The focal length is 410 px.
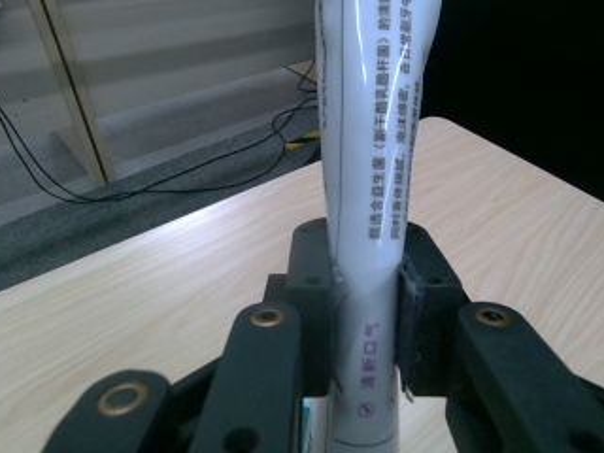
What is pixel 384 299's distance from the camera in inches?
3.36

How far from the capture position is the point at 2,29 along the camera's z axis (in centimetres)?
107.8

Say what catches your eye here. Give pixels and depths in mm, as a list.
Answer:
- tube (369, 189): 80 mm

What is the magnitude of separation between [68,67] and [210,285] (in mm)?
1187

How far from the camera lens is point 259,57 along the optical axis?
167.2 cm

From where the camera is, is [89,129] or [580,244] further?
[89,129]

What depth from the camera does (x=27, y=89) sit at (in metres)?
1.194

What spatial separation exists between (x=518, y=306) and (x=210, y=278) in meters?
0.266

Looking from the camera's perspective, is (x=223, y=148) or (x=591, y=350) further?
(x=223, y=148)

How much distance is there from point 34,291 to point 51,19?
110.7cm

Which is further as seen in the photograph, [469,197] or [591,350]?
[469,197]

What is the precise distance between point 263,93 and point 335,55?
2.156m

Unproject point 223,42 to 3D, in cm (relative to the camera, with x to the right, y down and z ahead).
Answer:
(-28.9, -68.2, 152.6)

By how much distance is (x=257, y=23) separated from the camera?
61.95 inches

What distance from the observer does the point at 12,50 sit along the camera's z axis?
111.5cm

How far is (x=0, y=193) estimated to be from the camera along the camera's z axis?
57.41 inches

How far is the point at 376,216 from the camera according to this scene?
0.266 feet

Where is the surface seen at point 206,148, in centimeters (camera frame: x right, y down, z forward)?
(-40.1, -33.1, 174.9)
